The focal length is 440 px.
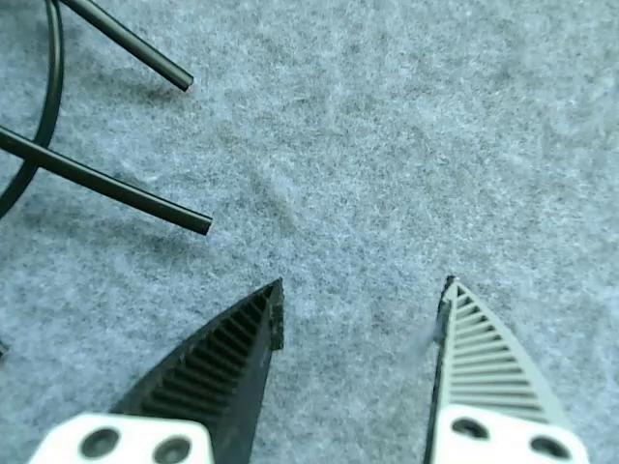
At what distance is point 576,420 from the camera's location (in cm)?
13.6

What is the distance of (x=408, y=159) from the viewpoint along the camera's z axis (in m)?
0.134

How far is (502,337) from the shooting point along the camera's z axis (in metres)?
0.096

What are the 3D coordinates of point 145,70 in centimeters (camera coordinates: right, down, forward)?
(-4.8, -4.7, 12.7)

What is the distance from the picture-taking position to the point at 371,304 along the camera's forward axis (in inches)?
5.19

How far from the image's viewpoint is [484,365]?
8.9 cm

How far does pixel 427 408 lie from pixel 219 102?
111mm

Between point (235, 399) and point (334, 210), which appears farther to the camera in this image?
point (334, 210)

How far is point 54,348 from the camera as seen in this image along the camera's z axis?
0.403 feet

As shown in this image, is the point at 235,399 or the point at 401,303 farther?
the point at 401,303

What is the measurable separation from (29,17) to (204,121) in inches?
2.29

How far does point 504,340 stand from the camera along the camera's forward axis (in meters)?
0.095

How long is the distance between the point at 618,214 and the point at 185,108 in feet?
0.453

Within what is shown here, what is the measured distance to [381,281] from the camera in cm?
13.2

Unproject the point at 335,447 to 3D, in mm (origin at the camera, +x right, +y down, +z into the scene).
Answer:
(8, 63, 130)

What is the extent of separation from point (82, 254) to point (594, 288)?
15.5 centimetres

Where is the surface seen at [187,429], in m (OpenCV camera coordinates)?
(-0.020, 0.031, 0.070)

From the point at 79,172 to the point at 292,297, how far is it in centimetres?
6.6

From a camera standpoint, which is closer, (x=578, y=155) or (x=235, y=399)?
(x=235, y=399)

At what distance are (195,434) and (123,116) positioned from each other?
0.094 meters

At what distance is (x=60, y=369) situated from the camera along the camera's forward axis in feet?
0.403
